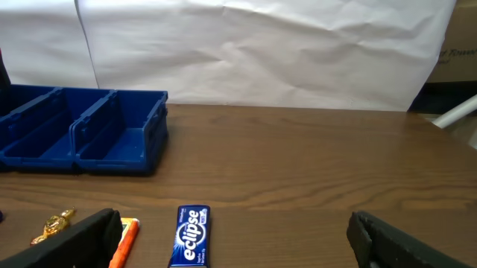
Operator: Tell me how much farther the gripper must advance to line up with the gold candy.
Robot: 11.5 centimetres
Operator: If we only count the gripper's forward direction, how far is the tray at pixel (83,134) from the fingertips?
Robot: 23.0 centimetres
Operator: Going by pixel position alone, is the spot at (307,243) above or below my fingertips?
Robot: below
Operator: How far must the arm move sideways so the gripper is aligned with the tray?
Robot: left by 22.5 centimetres
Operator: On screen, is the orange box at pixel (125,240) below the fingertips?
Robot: yes
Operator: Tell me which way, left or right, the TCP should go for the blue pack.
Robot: left
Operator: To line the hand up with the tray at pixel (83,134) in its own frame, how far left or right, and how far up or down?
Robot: left by 22.5 centimetres; down by 8.8 centimetres
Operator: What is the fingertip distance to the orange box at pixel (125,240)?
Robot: 4.3 centimetres
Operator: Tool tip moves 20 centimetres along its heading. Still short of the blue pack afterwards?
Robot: no
